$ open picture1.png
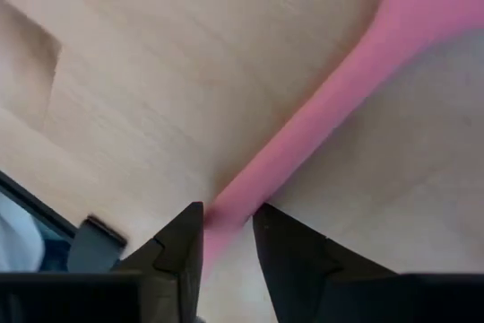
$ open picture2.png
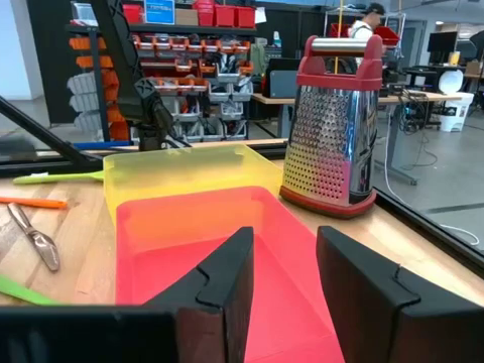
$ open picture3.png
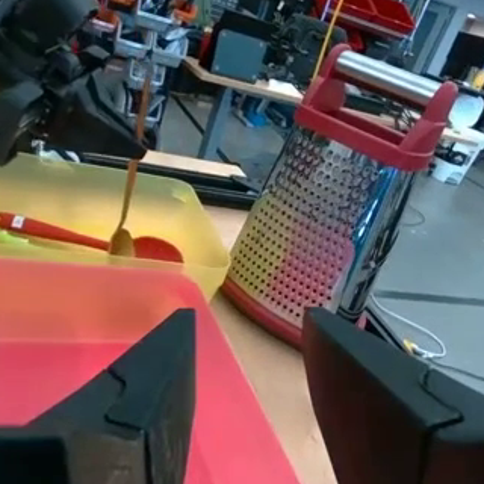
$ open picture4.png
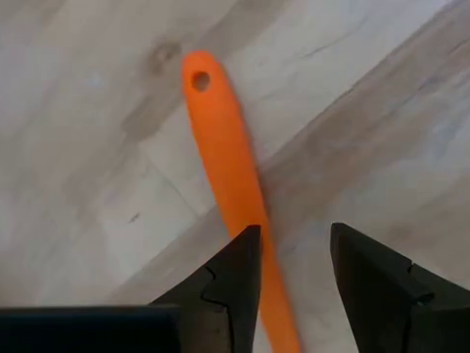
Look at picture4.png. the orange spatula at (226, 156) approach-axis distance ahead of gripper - 11 millimetres
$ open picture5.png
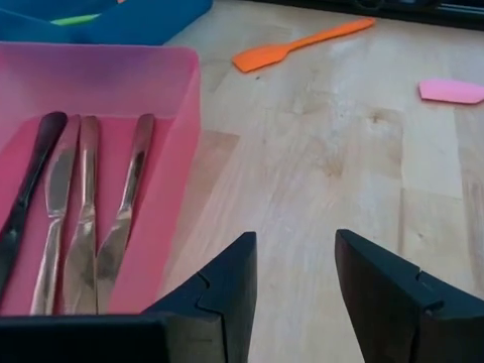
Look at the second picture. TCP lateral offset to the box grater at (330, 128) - right: 102 millimetres
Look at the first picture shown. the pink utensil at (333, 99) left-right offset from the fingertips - right: 23 millimetres
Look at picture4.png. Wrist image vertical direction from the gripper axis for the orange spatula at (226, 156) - up
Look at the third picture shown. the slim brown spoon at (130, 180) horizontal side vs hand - left
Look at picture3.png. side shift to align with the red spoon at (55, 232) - left: 159 millimetres
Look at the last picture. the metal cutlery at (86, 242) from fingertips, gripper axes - left: 131 millimetres, down: 57 millimetres, forward: 98 millimetres
